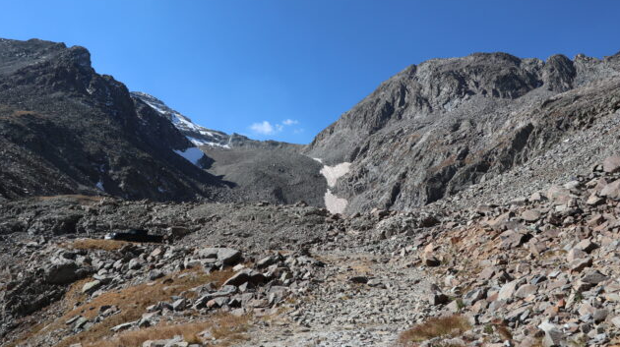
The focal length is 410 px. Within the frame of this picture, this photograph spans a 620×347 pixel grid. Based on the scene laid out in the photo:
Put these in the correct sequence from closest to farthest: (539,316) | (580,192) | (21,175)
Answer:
(539,316), (580,192), (21,175)

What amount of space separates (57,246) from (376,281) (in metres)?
29.0

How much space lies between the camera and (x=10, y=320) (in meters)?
26.2

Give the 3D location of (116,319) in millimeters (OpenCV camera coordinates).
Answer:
(-9660, 7313, 20390)

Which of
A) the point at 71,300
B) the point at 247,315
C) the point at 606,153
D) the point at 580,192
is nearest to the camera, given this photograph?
the point at 247,315

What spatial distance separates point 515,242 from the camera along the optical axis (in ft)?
64.0

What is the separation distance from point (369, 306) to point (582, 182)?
15563 millimetres

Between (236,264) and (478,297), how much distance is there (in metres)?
15.3

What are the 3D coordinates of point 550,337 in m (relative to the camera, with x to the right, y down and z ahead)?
(5.03, 3.45, 8.94)

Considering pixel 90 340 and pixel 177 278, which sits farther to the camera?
pixel 177 278

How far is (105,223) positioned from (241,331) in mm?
40956

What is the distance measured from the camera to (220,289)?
2144 centimetres

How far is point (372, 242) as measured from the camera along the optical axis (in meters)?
34.0

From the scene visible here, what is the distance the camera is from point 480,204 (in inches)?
1321

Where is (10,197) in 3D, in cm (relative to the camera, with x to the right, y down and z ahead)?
(-4578, 362, 6143)

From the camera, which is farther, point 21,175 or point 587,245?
point 21,175

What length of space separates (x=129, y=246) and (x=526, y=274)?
29129mm

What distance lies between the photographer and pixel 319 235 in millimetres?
40846

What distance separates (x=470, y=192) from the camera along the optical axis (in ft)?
142

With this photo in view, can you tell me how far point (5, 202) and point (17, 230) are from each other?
1466cm

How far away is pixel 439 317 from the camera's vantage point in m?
13.9

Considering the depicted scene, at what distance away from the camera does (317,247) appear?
119 feet
